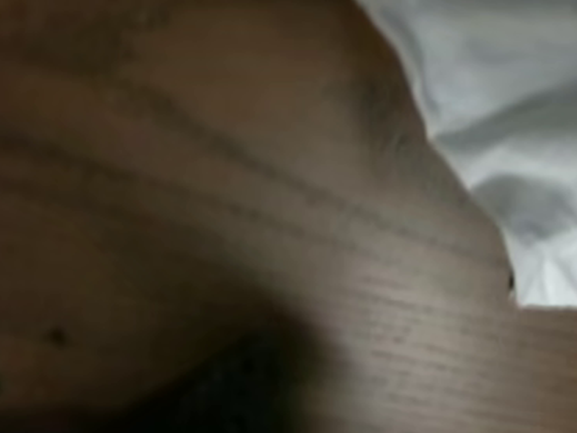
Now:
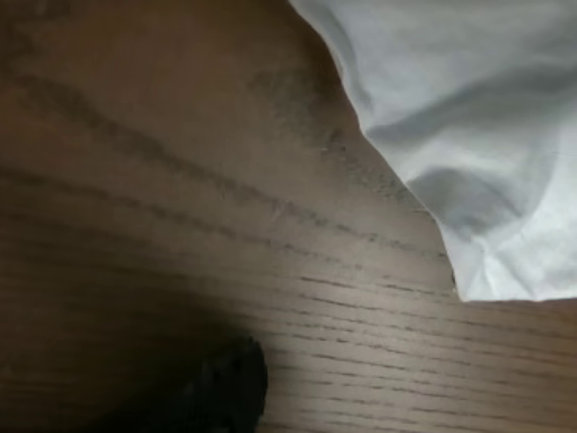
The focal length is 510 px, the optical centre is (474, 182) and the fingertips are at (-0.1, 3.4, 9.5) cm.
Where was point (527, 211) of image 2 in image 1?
out of view
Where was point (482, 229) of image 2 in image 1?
[544, 235]
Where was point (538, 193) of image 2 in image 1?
out of view
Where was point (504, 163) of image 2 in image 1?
[566, 172]
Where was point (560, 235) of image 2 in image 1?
out of view
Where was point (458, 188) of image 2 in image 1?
[521, 195]
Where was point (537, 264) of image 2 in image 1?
out of view
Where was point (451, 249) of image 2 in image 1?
[513, 254]
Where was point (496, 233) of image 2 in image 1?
[557, 240]
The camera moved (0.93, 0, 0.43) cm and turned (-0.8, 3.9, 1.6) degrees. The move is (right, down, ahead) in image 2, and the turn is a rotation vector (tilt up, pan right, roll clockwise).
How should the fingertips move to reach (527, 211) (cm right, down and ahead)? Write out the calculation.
Match in image 1: out of view, so can't triangulate
Estimated depth ≈ 17.2 cm
Right of the camera = (x - centre x) * depth / focal length = (527 - 474) * 17.2 / 510 = 1.8 cm
Down from the camera = (y - centre y) * depth / focal length = (211 - 182) * 17.2 / 510 = 1.0 cm
Offset = (right, down, depth) - fingertips = (1.8, 1.0, 17.2) - (-0.1, 3.4, 9.5) = (1.9, -2.4, 7.7) cm
Between the fingers? no
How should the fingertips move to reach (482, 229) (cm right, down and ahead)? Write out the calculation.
Match in image 1: (544, 235)
Lens distortion: small
Without the rotation = (544, 235) rotated by (0.8, -3.9, -1.6) degrees = (510, 226)
Disparity in x = 510 - 482 = 28 px
Pixels from centre = 510 - 474 = 36 px
Depth = (focal length * move right - pixels from centre * move ahead) / disparity = (510 * 0.93 - 36 * 0.43) / 28 = (474.3 - 15.48) / 28 = 458.82 / 28 = 16.4 cm
Right of the camera = (x - centre x) * depth / focal length = (482 - 474) * 16.4 / 510 = 0.3 cm
Down from the camera = (y - centre y) * depth / focal length = (229 - 182) * 16.4 / 510 = 1.5 cm
Offset = (right, down, depth) - fingertips = (0.3, 1.5, 16.4) - (-0.1, 3.4, 9.5) = (0.4, -1.9, 6.9) cm
Between the fingers? no
